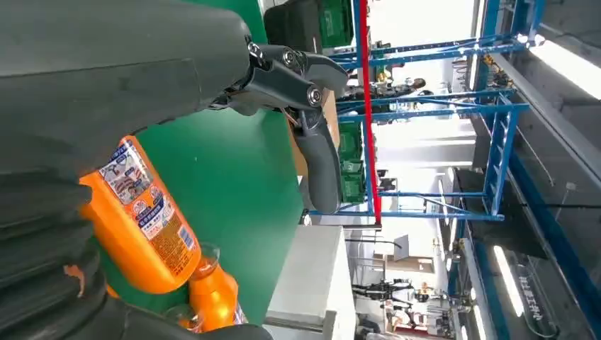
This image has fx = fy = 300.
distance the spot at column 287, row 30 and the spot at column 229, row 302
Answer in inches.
The distance is about 22.9 inches.
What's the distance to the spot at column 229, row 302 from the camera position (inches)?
Depth: 17.1 inches.
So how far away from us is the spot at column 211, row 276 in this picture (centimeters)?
Looks like 42.9 centimeters.
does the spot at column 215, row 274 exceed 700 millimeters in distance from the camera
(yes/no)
No
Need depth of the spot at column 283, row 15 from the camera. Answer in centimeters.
Maybe 69.1 centimeters.
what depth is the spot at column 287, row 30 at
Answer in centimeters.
69.8 centimeters, roughly.
